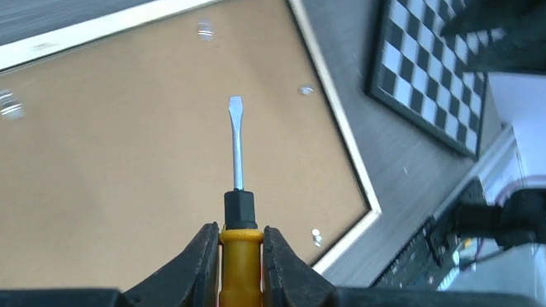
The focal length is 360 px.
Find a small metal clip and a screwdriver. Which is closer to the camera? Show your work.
Small metal clip: pixel (11, 107), depth ≈ 26.5 cm
Screwdriver: pixel (240, 236), depth ≈ 12.5 cm
Compare the depths: 12.5 < 26.5
Closer: screwdriver
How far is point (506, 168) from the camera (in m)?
0.761
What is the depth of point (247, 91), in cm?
38.1
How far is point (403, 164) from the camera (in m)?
0.552
